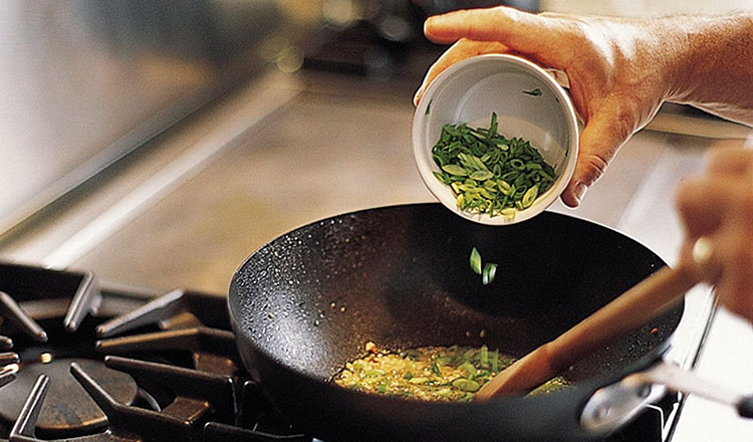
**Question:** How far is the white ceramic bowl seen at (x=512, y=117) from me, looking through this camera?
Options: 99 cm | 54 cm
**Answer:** 99 cm

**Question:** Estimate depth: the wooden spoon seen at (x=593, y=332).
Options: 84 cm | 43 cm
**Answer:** 84 cm

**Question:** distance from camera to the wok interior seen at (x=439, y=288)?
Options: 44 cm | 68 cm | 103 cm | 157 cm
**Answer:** 103 cm

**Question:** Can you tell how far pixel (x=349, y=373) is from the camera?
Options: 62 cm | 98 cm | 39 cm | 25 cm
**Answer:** 98 cm

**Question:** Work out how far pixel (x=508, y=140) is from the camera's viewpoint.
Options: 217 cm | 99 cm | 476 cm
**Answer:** 99 cm

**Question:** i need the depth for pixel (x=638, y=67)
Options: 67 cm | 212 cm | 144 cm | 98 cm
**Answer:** 98 cm

